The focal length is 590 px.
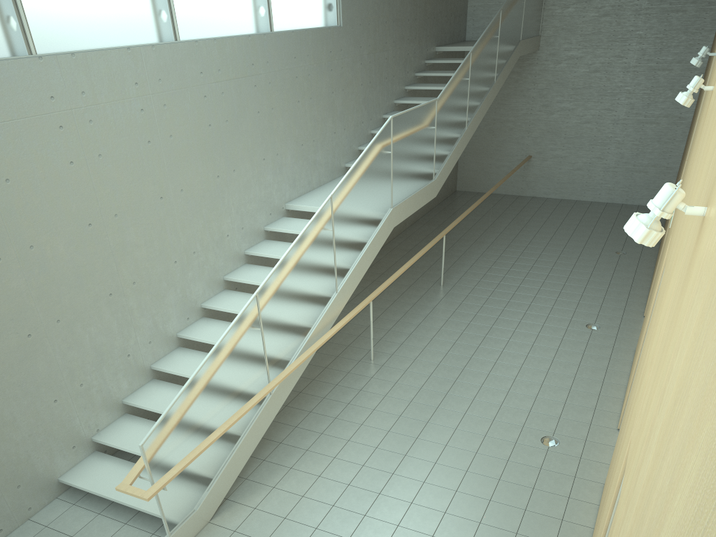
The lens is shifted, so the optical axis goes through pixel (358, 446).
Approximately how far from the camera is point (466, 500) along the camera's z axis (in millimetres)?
5462

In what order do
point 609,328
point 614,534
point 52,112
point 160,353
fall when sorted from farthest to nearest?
point 609,328, point 160,353, point 52,112, point 614,534

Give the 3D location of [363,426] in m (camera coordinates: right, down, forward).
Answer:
(0.06, -0.21, 6.47)

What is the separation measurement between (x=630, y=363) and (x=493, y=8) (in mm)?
9153

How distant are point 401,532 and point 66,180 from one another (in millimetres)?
4127

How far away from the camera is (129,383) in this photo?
6205 millimetres

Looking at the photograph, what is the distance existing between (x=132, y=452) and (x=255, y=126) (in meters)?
4.18

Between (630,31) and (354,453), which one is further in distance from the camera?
(630,31)

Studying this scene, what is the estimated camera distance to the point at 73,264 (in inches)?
207

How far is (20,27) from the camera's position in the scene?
4416 mm

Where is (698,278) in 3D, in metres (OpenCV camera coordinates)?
(0.85, -0.42, 1.49)

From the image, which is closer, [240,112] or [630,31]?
[240,112]

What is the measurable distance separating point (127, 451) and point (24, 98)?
298cm

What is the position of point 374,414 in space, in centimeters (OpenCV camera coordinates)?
(18, -36, 667)

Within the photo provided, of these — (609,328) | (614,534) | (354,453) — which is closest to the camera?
(614,534)

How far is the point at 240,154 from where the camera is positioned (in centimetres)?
693

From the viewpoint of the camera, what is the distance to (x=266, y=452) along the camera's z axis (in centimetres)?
617

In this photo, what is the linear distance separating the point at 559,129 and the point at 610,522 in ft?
40.4

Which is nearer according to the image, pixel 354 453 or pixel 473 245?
pixel 354 453

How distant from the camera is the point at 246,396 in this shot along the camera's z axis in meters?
5.46

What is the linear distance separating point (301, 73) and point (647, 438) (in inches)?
303

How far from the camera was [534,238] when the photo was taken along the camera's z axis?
11.3m

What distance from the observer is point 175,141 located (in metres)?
5.99
